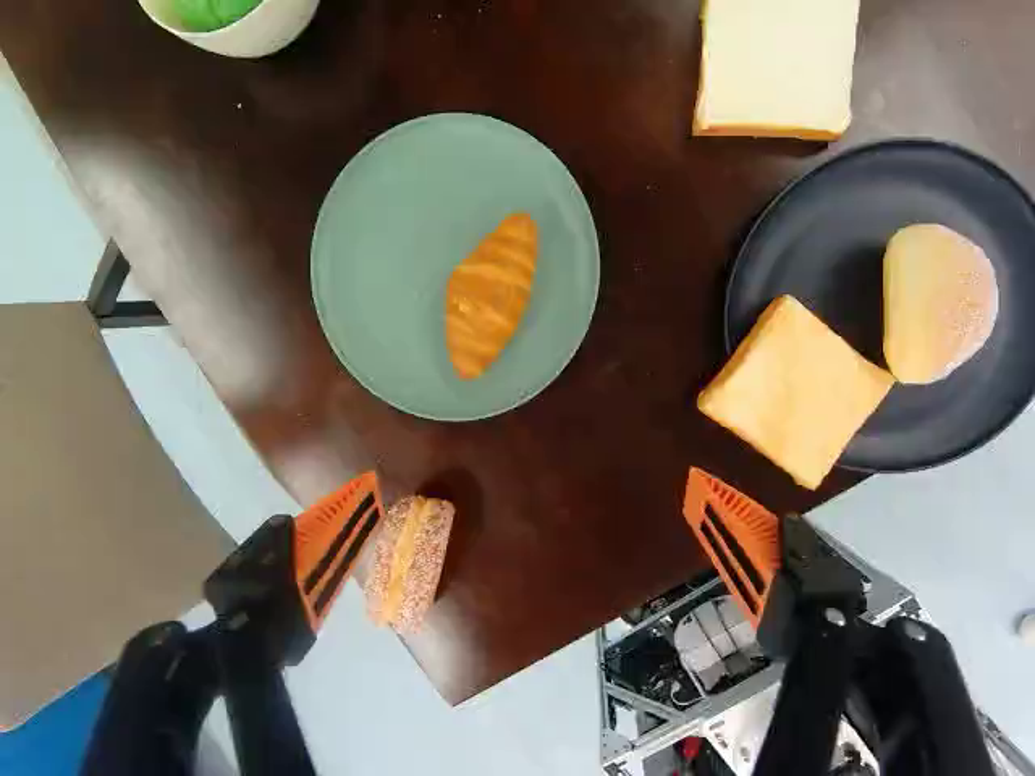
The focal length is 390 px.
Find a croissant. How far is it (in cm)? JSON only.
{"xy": [490, 295], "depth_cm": 30.1}
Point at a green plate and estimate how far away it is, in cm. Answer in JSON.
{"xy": [361, 269], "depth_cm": 34.3}
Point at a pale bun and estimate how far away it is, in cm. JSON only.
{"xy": [938, 301], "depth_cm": 25.1}
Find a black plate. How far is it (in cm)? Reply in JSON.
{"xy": [785, 243], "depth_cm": 30.3}
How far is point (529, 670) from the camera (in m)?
1.22
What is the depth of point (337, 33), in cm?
32.9
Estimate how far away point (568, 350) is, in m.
0.33
